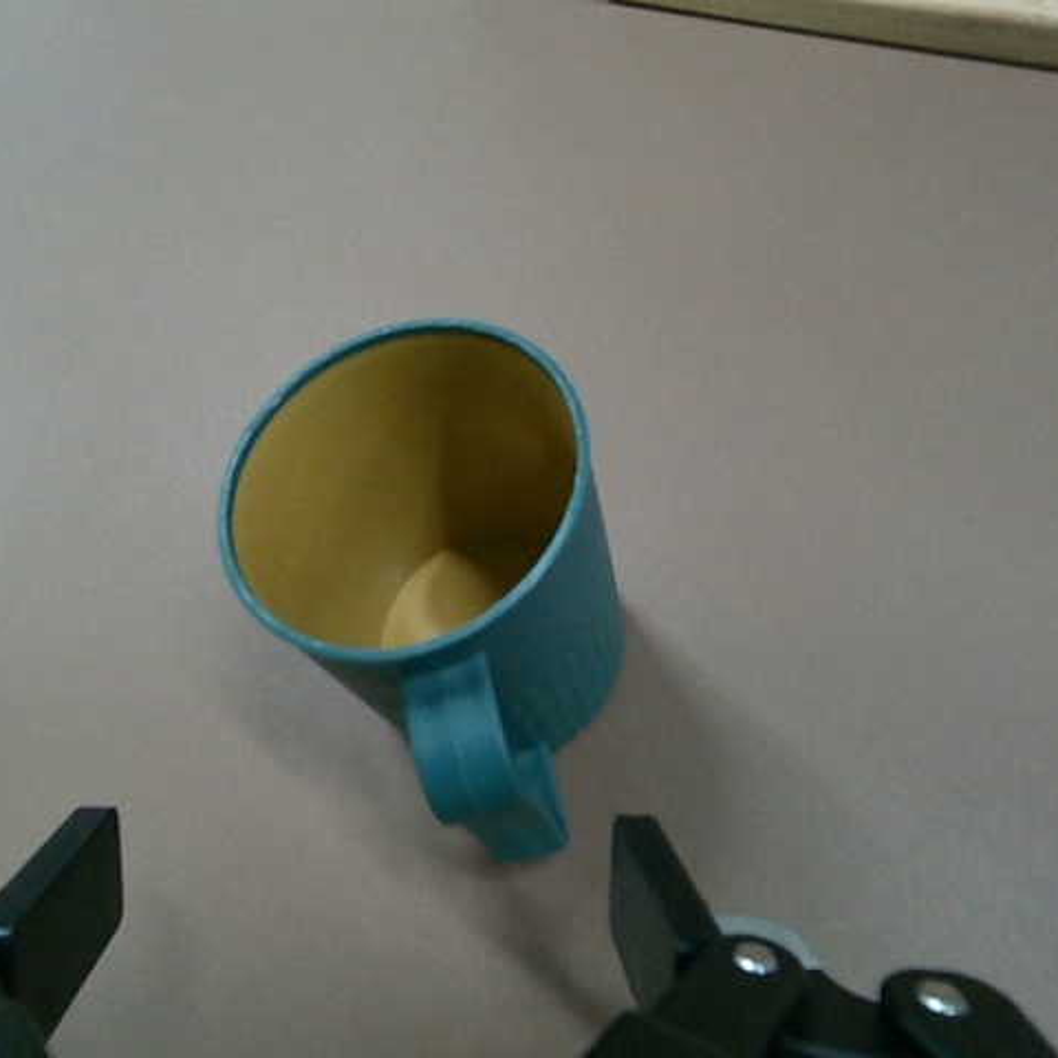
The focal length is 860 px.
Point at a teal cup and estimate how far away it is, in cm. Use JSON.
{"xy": [411, 530], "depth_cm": 25.9}
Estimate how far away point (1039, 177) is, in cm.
28.0
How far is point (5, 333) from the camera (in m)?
0.415
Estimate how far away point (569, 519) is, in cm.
16.0
